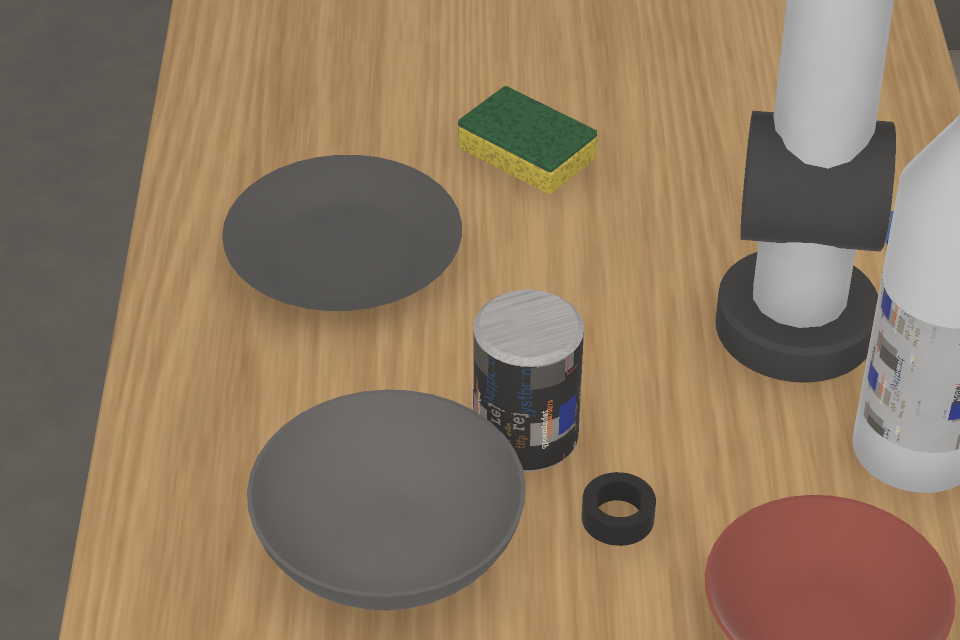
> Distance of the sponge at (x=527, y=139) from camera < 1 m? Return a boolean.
False
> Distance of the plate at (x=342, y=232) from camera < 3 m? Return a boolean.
True
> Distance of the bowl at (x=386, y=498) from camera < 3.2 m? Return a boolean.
True
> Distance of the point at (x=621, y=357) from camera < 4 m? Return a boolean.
True
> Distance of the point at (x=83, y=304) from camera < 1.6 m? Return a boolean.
False
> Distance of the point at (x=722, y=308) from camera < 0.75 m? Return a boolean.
False
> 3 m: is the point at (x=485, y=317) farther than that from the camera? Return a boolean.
False
